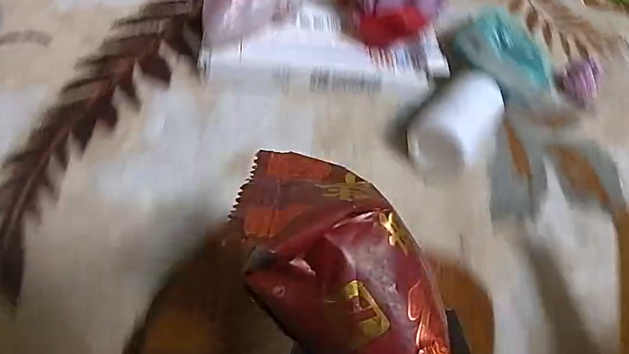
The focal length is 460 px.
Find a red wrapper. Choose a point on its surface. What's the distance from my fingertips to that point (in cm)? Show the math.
Where the fingertips would meet: at (381, 325), depth ≈ 13.1 cm
Red wrapper: at (347, 299), depth ≈ 8.7 cm
Forward = object depth − fingertip depth = 8.7 − 13.1 = -4.4 cm
Right of the fingertips ≈ -0.6 cm
Down from the fingertips ≈ -1.7 cm
Straight-line distance = √(forward² + right² + down²) = √((-4.4)² + (-0.6)² + (-1.7)²) = 4.8 cm
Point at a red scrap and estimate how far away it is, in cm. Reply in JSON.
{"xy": [388, 26], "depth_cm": 21.5}
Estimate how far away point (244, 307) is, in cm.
14.4
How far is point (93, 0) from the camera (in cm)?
18.9
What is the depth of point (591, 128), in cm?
27.7
